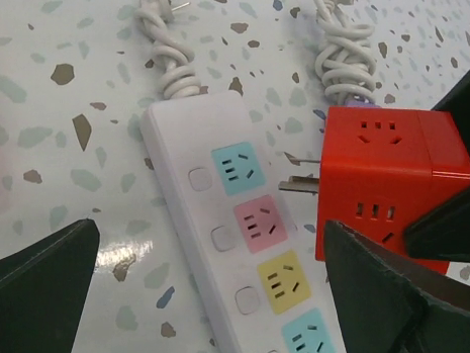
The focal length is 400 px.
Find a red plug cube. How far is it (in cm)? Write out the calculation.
Position in the image: (393, 164)
Opposite edges: (319, 183), (462, 189)
Span in pixels = sqrt((462 - 319)**2 + (189 - 183)**2) = 143 px
Actual span ~ 5.3 cm
Distance = focal length * actual span / span in pixels = 400 * 5.3 / 143 = 14.8 cm
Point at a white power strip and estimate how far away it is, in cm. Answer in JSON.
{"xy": [266, 293], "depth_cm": 25.7}
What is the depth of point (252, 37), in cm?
37.7
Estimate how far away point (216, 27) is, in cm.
36.2
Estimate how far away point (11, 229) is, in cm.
23.2
